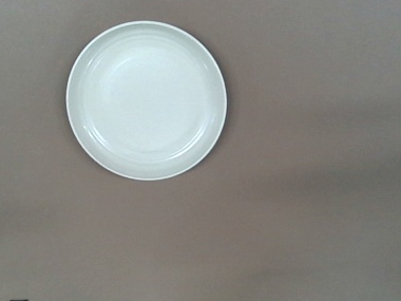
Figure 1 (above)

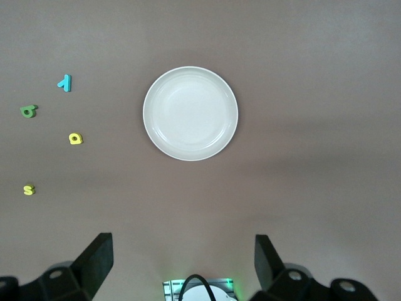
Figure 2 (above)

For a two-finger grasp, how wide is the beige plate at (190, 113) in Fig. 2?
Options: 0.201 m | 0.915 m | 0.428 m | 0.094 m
0.201 m

